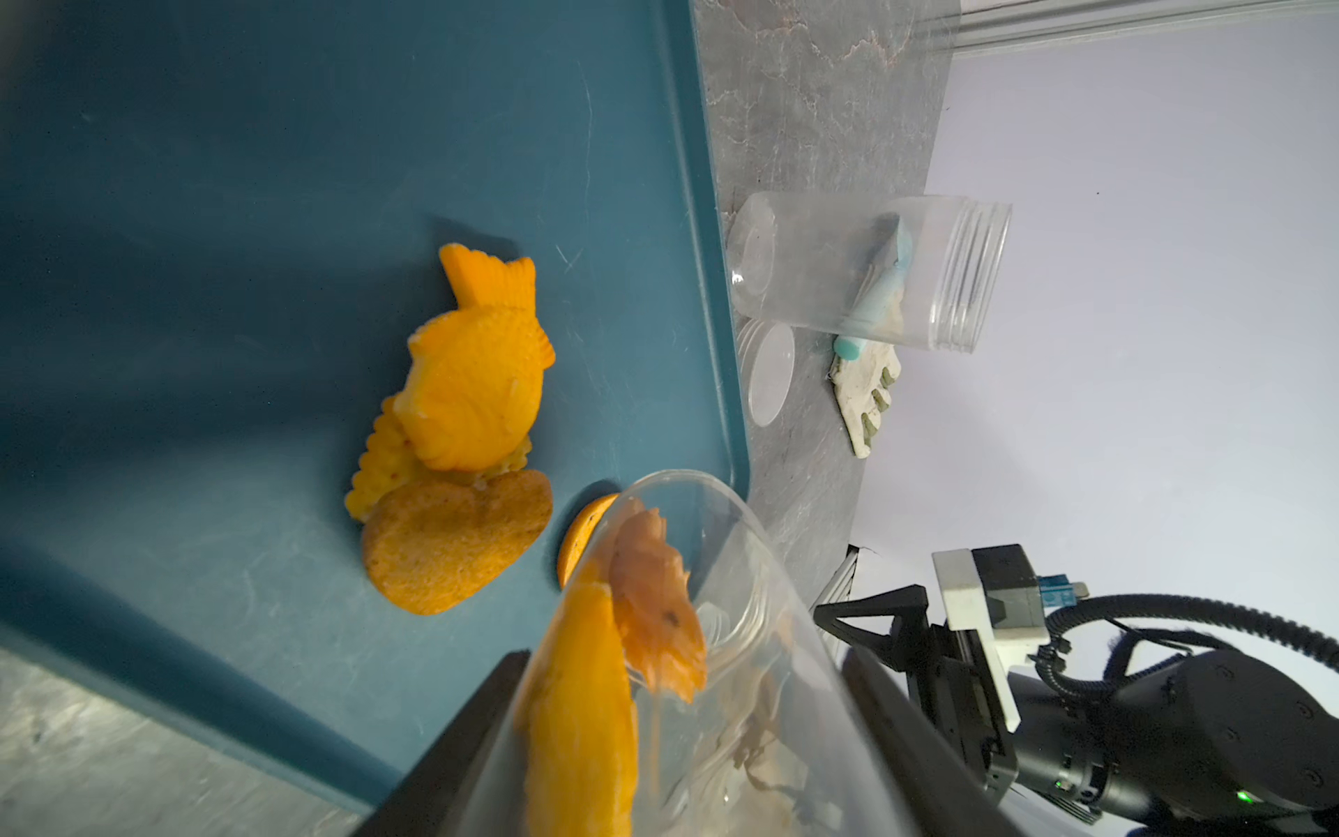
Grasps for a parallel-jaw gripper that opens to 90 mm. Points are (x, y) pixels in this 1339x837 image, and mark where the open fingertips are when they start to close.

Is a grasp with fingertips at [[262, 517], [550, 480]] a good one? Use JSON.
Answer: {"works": true}

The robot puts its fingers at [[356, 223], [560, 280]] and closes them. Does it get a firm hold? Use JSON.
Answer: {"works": false, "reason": "slips"}

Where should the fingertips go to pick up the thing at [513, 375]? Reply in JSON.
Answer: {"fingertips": [[320, 432], [540, 436]]}

